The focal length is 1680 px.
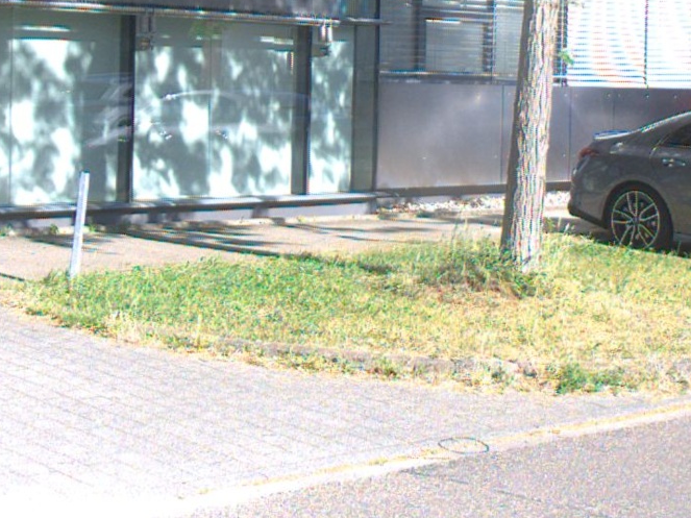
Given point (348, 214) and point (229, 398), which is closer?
point (229, 398)

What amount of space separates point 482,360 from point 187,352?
1.67m

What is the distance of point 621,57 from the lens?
20.7 meters

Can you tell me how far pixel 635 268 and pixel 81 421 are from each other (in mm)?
6680

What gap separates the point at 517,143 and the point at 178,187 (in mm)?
4633

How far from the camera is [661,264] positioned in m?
13.8

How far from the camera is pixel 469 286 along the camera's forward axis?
11.7m

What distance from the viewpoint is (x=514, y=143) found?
11.9 metres

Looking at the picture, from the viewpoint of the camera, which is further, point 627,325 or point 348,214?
point 348,214

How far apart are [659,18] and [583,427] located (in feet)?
43.9

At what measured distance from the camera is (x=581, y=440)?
832cm

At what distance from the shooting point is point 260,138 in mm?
16238

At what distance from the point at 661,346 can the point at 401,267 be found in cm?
265

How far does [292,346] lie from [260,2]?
6.57m

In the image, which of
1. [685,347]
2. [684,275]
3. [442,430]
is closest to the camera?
[442,430]

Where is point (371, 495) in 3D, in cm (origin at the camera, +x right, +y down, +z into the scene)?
(10, 91, 699)

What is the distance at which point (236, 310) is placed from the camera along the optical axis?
34.7 feet

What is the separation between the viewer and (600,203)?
16.2 meters

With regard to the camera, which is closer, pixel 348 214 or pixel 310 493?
pixel 310 493

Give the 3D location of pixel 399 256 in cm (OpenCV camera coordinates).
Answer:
(42, -2, 1329)

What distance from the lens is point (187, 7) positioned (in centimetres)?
1492

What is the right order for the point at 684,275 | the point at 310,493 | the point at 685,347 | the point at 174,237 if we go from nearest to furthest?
the point at 310,493, the point at 685,347, the point at 684,275, the point at 174,237

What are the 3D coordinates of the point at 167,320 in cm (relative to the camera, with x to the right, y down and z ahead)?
(-108, 36, 1024)
